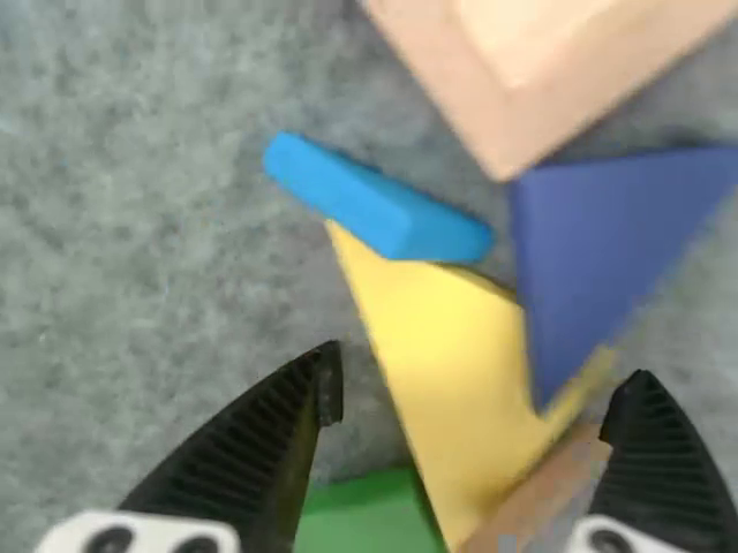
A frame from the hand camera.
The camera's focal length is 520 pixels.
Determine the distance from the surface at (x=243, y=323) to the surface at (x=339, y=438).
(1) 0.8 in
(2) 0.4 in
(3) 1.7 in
3
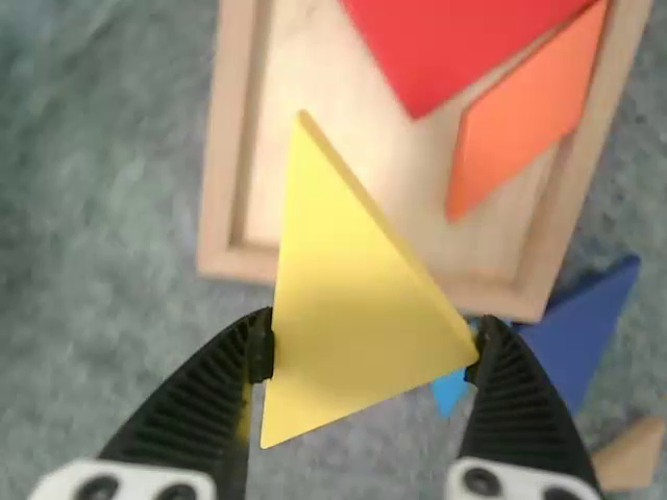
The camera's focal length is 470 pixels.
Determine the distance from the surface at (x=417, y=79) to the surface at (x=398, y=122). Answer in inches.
0.6 in
